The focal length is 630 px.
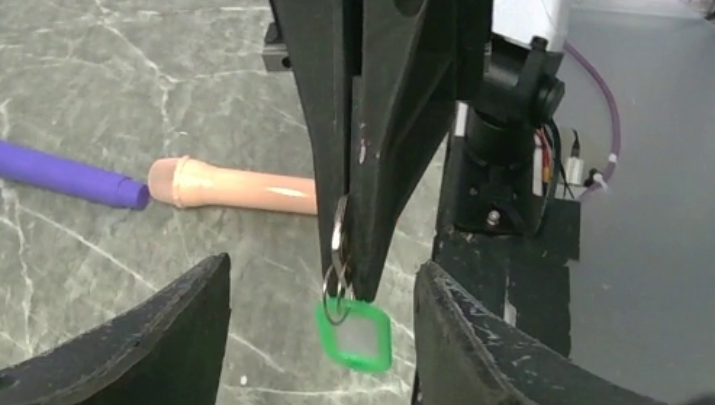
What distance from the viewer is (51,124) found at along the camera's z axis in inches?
27.04

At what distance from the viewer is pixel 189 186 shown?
57.7 cm

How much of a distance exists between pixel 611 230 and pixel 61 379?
555mm

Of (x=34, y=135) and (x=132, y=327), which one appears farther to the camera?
(x=34, y=135)

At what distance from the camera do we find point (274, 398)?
1.606 ft

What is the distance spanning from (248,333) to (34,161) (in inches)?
11.29

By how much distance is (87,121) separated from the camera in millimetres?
686

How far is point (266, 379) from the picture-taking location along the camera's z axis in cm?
49.8

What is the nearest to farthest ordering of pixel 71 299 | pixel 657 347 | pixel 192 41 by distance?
pixel 657 347 → pixel 71 299 → pixel 192 41

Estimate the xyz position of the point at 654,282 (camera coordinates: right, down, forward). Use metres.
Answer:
(0.251, 0.068, 0.533)

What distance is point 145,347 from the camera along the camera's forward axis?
9.2 cm

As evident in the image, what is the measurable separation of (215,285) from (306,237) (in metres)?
0.441

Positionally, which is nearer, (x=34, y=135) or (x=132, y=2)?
(x=34, y=135)

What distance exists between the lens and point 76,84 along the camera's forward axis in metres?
0.725

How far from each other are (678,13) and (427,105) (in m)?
0.690

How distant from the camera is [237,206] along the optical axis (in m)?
0.595

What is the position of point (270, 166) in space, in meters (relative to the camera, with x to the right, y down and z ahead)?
(-0.089, -0.037, 0.635)

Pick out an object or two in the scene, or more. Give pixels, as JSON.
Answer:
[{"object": "small silver metal keyring", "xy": [340, 241]}]
